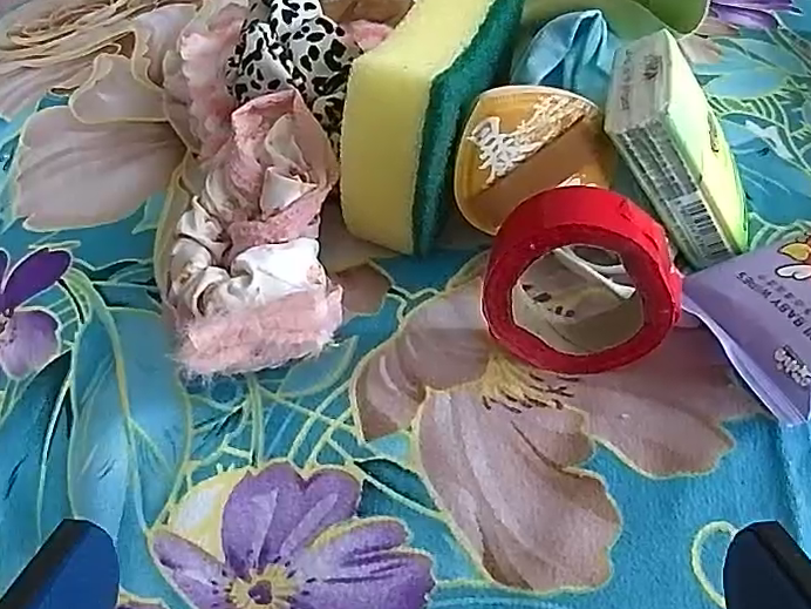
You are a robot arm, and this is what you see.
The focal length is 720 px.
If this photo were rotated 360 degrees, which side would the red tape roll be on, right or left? Right.
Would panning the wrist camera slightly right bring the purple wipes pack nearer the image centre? Yes.
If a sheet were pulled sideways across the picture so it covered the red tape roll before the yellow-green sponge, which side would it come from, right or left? Right.
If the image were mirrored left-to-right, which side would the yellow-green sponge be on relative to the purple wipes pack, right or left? Right.
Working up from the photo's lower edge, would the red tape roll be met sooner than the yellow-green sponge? Yes.
